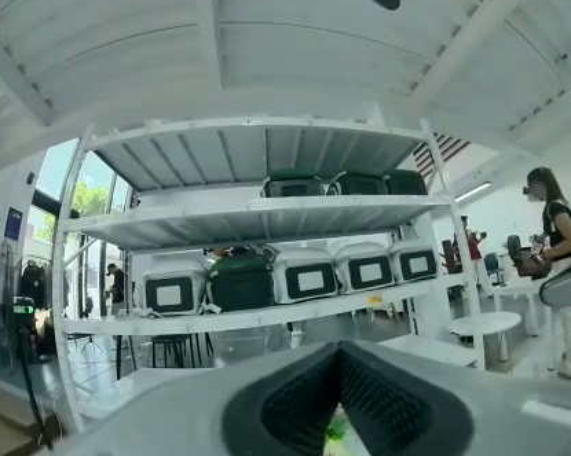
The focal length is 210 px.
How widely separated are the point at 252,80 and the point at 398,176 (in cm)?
154.5

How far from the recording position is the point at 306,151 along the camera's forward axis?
113.4 cm

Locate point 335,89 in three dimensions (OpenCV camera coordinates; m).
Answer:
(0.405, -1.320, 1.737)

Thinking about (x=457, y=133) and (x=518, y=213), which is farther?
(x=518, y=213)

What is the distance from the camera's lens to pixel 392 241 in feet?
4.503

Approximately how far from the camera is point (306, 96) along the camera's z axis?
171.7 centimetres

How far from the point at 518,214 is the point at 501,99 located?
9.125ft

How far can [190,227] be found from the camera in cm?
107.4

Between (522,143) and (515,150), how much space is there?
25.5 cm

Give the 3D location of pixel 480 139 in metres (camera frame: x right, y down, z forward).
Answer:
(2.475, -1.263, 1.852)

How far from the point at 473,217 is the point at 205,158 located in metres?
5.458

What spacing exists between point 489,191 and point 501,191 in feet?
1.129

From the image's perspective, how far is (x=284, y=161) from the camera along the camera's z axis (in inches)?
48.62

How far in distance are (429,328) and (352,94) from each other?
7.086ft

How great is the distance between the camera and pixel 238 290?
88.6 centimetres

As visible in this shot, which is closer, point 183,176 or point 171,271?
point 171,271

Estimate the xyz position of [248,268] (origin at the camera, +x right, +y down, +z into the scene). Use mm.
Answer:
(-169, 179, 932)

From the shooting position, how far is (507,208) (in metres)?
2.782

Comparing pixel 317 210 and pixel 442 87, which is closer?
pixel 317 210

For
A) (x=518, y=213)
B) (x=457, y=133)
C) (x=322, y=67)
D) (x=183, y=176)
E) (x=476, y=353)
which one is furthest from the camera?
(x=518, y=213)

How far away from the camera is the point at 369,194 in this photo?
96.8 centimetres

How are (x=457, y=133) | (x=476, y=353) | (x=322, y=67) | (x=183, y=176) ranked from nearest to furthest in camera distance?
(x=476, y=353) → (x=183, y=176) → (x=322, y=67) → (x=457, y=133)

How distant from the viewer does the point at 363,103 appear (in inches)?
68.67
